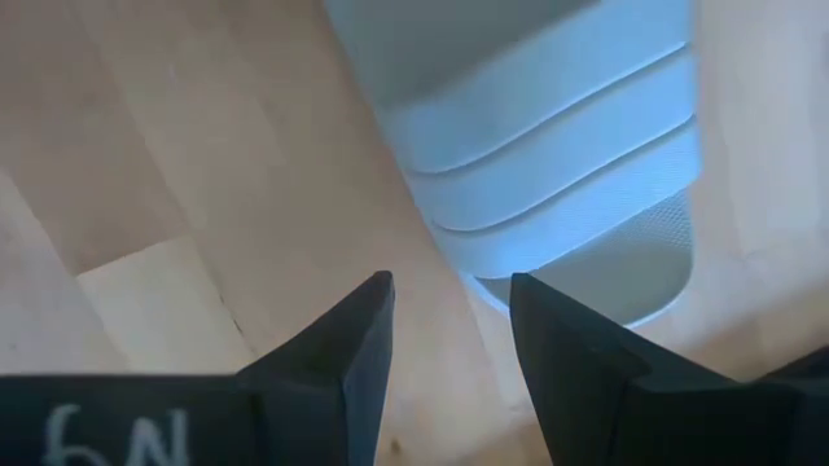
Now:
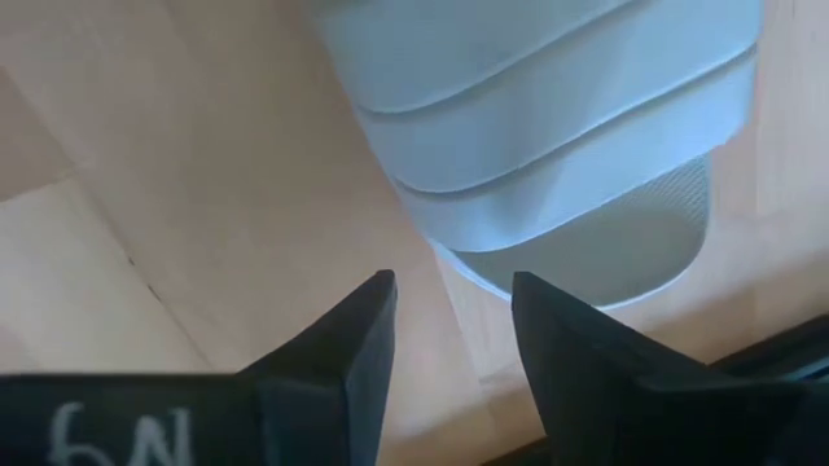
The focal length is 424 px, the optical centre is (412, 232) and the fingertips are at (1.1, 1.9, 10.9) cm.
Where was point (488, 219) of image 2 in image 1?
[505, 249]
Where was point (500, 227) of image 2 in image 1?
[515, 255]
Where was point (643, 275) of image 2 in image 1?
[642, 298]
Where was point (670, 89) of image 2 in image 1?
[639, 147]
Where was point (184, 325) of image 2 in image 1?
[259, 353]
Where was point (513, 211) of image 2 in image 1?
[525, 242]
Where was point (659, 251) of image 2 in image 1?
[655, 280]
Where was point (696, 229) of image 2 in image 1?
[683, 260]
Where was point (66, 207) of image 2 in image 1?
[179, 259]
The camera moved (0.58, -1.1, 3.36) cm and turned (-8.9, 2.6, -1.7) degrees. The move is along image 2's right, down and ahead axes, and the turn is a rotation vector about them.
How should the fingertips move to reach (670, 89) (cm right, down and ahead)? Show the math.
Same point in image 1: (639, 147)
Lens distortion: small
Corrected for the turn = (639, 147) rotated by (8.9, -2.6, 1.7) degrees = (627, 85)
Disparity in x = 627 - 670 = -43 px
Pixels from centre = 627 - 412 = 215 px
Depth = (focal length · move right - pixels from centre · move ahead) / disparity = (424 · 0.58 - 215 · 3.36) / (-43) = (245.92 - 722.4) / (-43) = -476.48 / (-43) = 11.1 cm
Right of the camera = (x - centre x) · depth / focal length = (670 - 412) · 11.1 / 424 = 6.8 cm
Down from the camera = (y - centre y) · depth / focal length = (89 - 232) · 11.1 / 424 = -3.7 cm
Offset = (right, down, depth) - fingertips = (6.8, -3.7, 11.1) - (1.1, 1.9, 10.9) = (5.7, -5.6, 0.2) cm
Between the fingers? no
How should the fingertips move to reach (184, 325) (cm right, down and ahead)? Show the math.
Same point in image 1: (259, 353)
Lens distortion: small
Corrected for the turn = (259, 353) rotated by (8.9, -2.6, 1.7) degrees = (239, 281)
Disparity in x = 239 - 184 = 55 px
Pixels from centre = 239 - 412 = -173 px
Depth = (focal length · move right - pixels from centre · move ahead) / disparity = (424 · 0.58 - (-173) · 3.36) / 55 = (245.92 - (-581.28)) / 55 = 827.2 / 55 = 15.0 cm
Right of the camera = (x - centre x) · depth / focal length = (184 - 412) · 15.0 / 424 = -8.1 cm
Down from the camera = (y - centre y) · depth / focal length = (325 - 232) · 15.0 / 424 = 3.3 cm
Offset = (right, down, depth) - fingertips = (-8.1, 3.3, 15.0) - (1.1, 1.9, 10.9) = (-9.2, 1.4, 4.1) cm
Between the fingers? no
